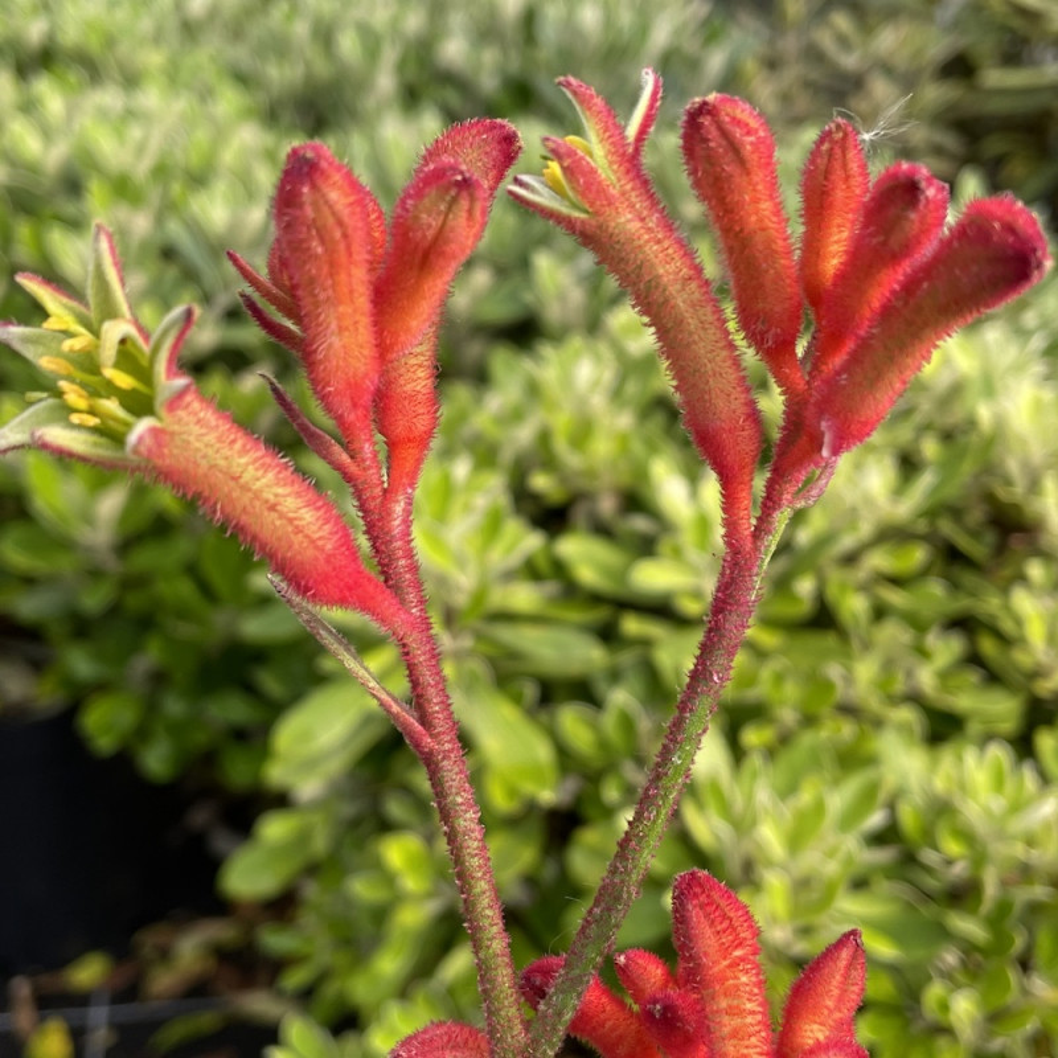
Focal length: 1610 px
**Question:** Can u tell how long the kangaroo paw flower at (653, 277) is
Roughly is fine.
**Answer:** about 4 cm

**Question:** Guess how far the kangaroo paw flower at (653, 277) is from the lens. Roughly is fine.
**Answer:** about 14 cm

